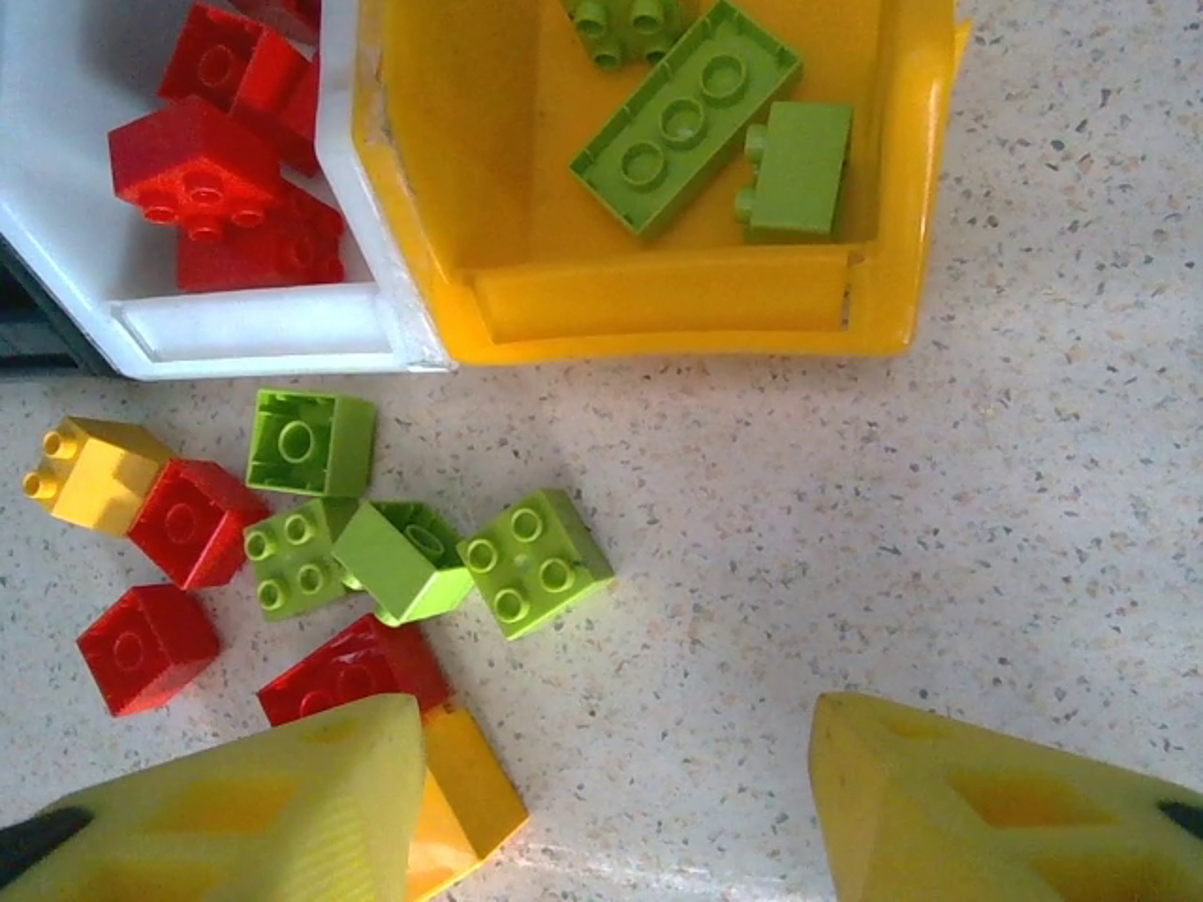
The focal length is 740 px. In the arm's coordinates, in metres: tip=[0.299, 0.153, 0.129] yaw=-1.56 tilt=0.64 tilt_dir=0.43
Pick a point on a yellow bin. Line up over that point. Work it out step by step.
Yellow bin: at (478, 94)
Going straight down, the gripper lands at: (739, 630)
Gap right in the image ≈ -0.057 m
Gap up in the image ≈ 0.144 m
Image right, in the arm's axes = (cos(yaw), sin(yaw)) = (cos(-1.56), sin(-1.56)) = (0.011, -1.000)
Image up, in the arm's axes = (-sin(yaw), cos(yaw)) = (1.000, 0.011)
Move = gap right × image right + gap up × image up = -0.057 × (0.011, -1.000) + 0.144 × (1.000, 0.011) = (0.143, 0.059) m
Target = tip + move = (0.299, 0.153) + (0.143, 0.059) = (0.442, 0.212) m
Length of the move = √(0.143² + 0.059²) = 0.155 m
Lined up to begin with (within 0.02 m)? 0.155 ≥ 0.02, so no
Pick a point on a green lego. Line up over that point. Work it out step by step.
Green lego: at (653, 158)
Going straight down, the gripper lands at: (739, 630)
Gap right in the image ≈ -0.018 m
Gap up in the image ≈ 0.135 m
Image right, in the arm's axes = (cos(yaw), sin(yaw)) = (cos(-1.56), sin(-1.56)) = (0.011, -1.000)
Image up, in the arm's axes = (-sin(yaw), cos(yaw)) = (1.000, 0.011)
Move = gap right × image right + gap up × image up = -0.018 × (0.011, -1.000) + 0.135 × (1.000, 0.011) = (0.135, 0.019) m
Target = tip + move = (0.299, 0.153) + (0.135, 0.019) = (0.434, 0.172) m
Length of the move = √(0.135² + 0.019²) = 0.136 m
Lined up to begin with (within 0.02 m)? 0.136 ≥ 0.02, so no
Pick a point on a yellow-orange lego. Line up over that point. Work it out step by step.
Yellow-orange lego: at (98, 470)
Going straight down, the gripper lands at: (739, 630)
Gap right in the image ≈ -0.212 m
Gap up in the image ≈ 0.051 m
Image right, in the arm's axes = (cos(yaw), sin(yaw)) = (cos(-1.56), sin(-1.56)) = (0.011, -1.000)
Image up, in the arm's axes = (-sin(yaw), cos(yaw)) = (1.000, 0.011)
Move = gap right × image right + gap up × image up = -0.212 × (0.011, -1.000) + 0.051 × (1.000, 0.011) = (0.049, 0.213) m
Target = tip + move = (0.299, 0.153) + (0.049, 0.213) = (0.348, 0.366) m
Length of the move = √(0.049² + 0.213²) = 0.219 m
Lined up to begin with (within 0.02 m)? 0.219 ≥ 0.02, so no
